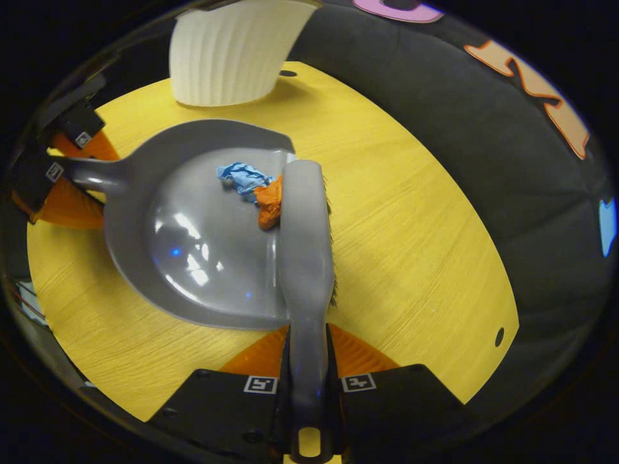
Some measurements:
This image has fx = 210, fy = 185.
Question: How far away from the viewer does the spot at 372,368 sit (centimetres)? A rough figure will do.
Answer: 8

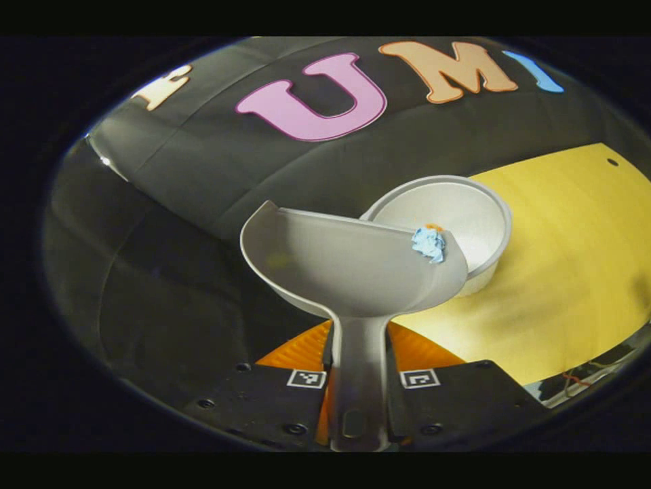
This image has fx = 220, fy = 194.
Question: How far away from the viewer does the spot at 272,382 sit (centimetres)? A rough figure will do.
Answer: 7

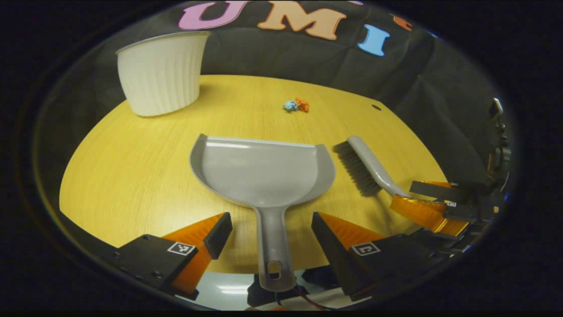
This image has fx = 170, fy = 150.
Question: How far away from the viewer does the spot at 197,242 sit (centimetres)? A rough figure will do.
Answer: 8

